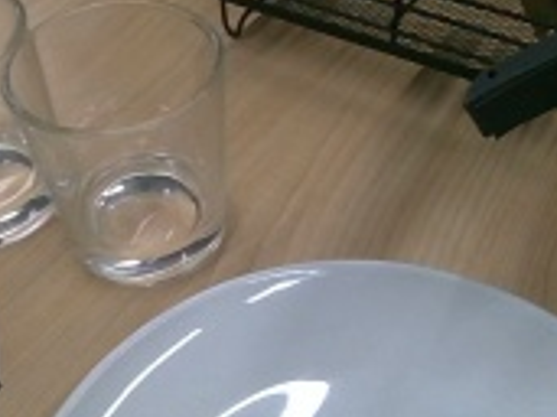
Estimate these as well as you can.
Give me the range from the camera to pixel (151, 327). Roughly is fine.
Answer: Approximately 9 inches.
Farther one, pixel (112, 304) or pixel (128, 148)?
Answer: Pixel (112, 304).
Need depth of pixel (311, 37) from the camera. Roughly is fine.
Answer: Approximately 15 inches.
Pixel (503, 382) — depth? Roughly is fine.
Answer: Approximately 9 inches.
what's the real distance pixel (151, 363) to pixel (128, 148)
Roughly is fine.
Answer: Approximately 3 inches.
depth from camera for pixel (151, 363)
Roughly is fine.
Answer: Approximately 9 inches.
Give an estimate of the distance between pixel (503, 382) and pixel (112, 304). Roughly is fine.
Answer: Approximately 6 inches.
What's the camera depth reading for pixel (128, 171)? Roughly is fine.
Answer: Approximately 9 inches.
